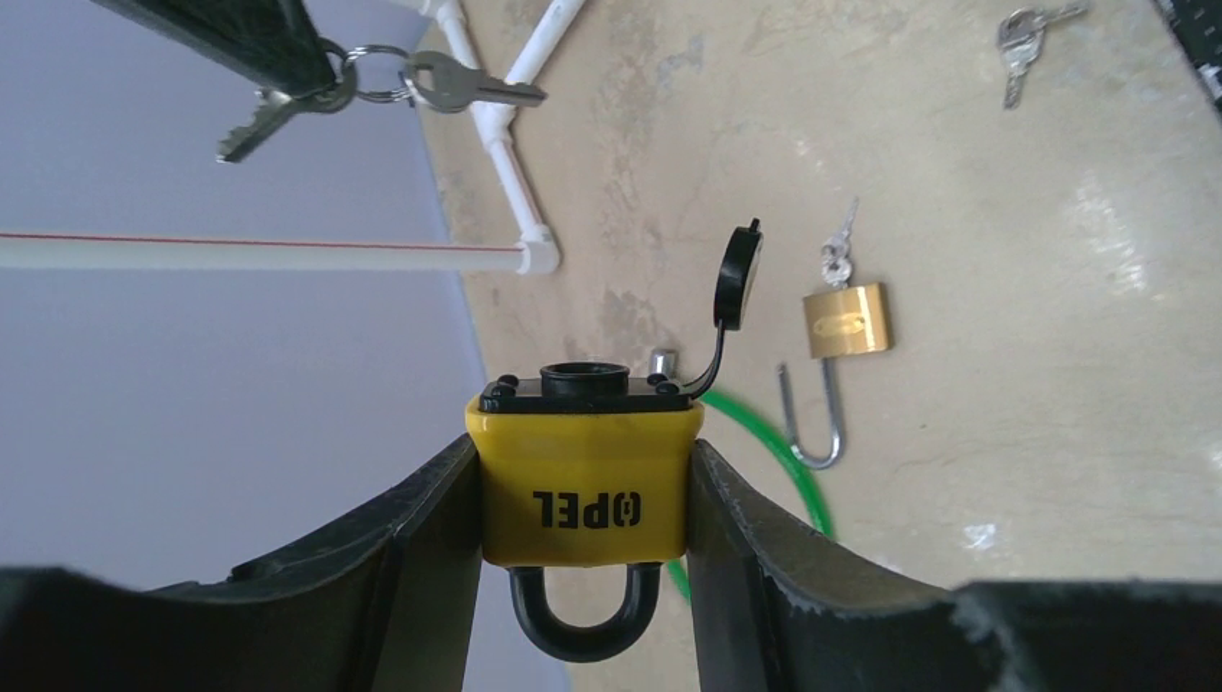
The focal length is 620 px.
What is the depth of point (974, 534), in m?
0.383
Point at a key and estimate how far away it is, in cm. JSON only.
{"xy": [281, 107], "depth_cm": 15.4}
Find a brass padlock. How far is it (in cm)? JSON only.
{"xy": [846, 313], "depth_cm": 41.9}
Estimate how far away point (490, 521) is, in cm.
12.4
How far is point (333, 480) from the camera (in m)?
0.688
